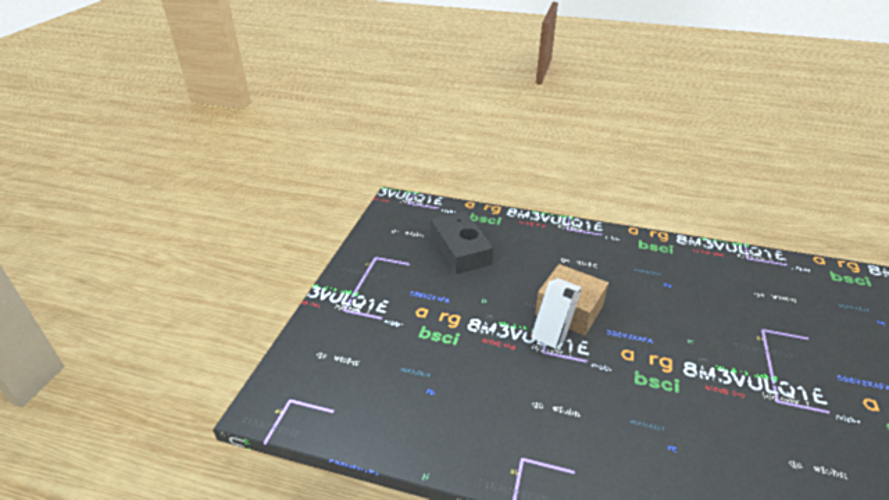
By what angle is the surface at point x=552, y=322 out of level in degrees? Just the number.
61
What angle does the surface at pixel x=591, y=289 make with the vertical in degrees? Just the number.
90
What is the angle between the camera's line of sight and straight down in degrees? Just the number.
51
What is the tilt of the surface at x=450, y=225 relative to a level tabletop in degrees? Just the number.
1
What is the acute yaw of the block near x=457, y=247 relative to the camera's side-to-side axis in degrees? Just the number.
68
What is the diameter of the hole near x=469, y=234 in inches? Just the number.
1.4
